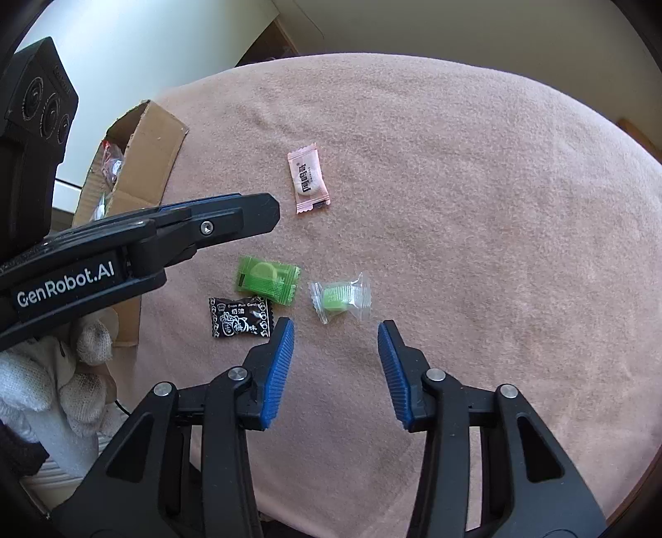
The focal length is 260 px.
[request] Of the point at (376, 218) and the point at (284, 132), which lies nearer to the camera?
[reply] point at (376, 218)
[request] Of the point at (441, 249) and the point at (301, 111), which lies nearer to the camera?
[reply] point at (441, 249)
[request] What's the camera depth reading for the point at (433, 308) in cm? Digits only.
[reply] 12.7
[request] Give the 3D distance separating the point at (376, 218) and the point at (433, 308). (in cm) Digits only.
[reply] 6.0
